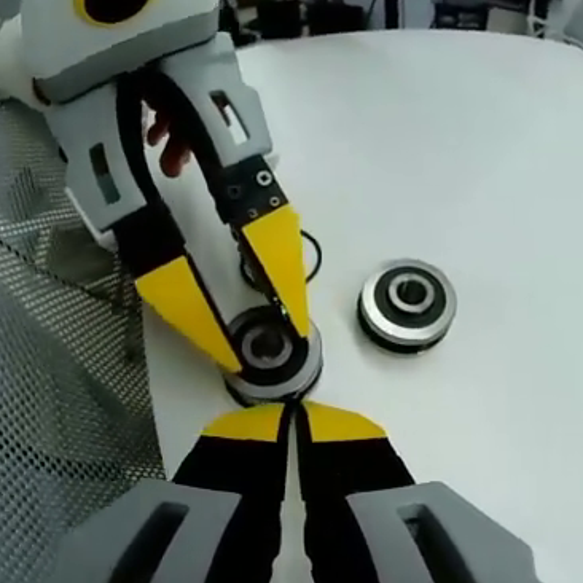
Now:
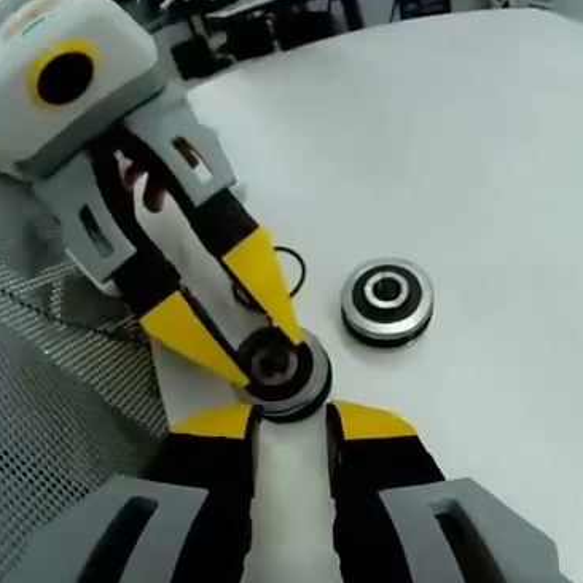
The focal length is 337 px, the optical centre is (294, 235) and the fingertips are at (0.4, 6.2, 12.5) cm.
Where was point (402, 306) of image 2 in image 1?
[424, 313]
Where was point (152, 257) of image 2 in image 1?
[161, 213]
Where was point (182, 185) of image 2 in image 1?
[213, 142]
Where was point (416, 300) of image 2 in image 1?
[439, 309]
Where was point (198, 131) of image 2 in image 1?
[240, 89]
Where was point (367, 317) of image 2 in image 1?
[386, 318]
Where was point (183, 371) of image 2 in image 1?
[173, 345]
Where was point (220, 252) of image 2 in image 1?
[241, 221]
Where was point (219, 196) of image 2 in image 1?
[250, 162]
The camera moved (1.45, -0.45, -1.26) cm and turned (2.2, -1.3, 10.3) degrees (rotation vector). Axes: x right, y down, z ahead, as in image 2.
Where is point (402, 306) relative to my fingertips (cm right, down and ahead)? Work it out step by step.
Match in image 1: (424, 313)
Lens distortion: too large to triangulate
Estimated depth ≈ 13.6 cm
Right of the camera ≈ 4.6 cm
Down from the camera ≈ 3.0 cm
From the fingertips = (right, down, depth) - fingertips = (4.6, 3.0, 13.6) - (0.4, 6.2, 12.5) = (4.2, -3.2, 1.1) cm
Between the fingers? no
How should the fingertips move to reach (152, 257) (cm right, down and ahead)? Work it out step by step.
Match in image 1: (161, 213)
Lens distortion: too large to triangulate
Estimated depth ≈ 13.3 cm
Right of the camera ≈ -6.0 cm
Down from the camera ≈ 0.9 cm
From the fingertips = (right, down, depth) - fingertips = (-6.0, 0.9, 13.3) - (0.4, 6.2, 12.5) = (-6.4, -5.3, 0.8) cm
Between the fingers? no
